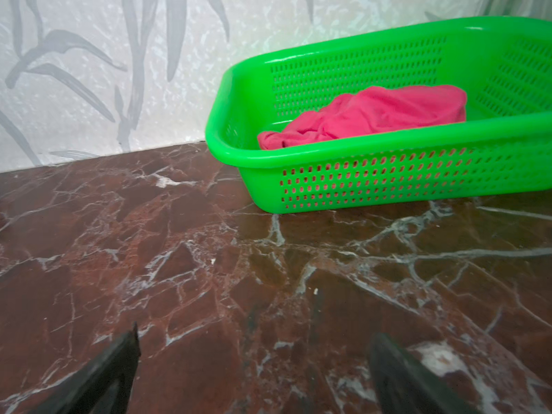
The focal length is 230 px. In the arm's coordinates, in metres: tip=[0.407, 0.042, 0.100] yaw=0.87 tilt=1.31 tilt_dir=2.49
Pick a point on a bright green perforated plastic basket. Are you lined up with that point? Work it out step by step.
Bright green perforated plastic basket: at (394, 179)
Going straight down, the gripper lands at: (270, 397)
Error right in the picture: about 0.126 m
Error up in the picture: about 0.133 m
Picture right, in the arm's axes = (cos(yaw), sin(yaw)) = (cos(0.87), sin(0.87)) = (0.645, 0.764)
Picture up, in the arm's axes = (-sin(yaw), cos(yaw)) = (-0.764, 0.645)
Move = error right * picture right + error up * picture up = 0.126 * (0.645, 0.764) + 0.133 * (-0.764, 0.645) = (-0.020, 0.182) m
Goal = tip + move = (0.407, 0.042) + (-0.020, 0.182) = (0.387, 0.224) m
Distance to move = sqrt((-0.020)^2 + 0.182^2) = 0.183 m
Lined up (within 0.02 m)? 0.183 >= 0.02, so no
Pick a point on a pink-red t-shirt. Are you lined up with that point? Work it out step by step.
Pink-red t-shirt: at (368, 115)
Going straight down, the gripper lands at: (270, 397)
Error right in the picture: about 0.135 m
Error up in the picture: about 0.225 m
Picture right, in the arm's axes = (cos(yaw), sin(yaw)) = (cos(0.87), sin(0.87)) = (0.645, 0.764)
Picture up, in the arm's axes = (-sin(yaw), cos(yaw)) = (-0.764, 0.645)
Move = error right * picture right + error up * picture up = 0.135 * (0.645, 0.764) + 0.225 * (-0.764, 0.645) = (-0.085, 0.248) m
Goal = tip + move = (0.407, 0.042) + (-0.085, 0.248) = (0.322, 0.290) m
Distance to move = sqrt((-0.085)^2 + 0.248^2) = 0.262 m
Lined up (within 0.02 m)? 0.262 >= 0.02, so no
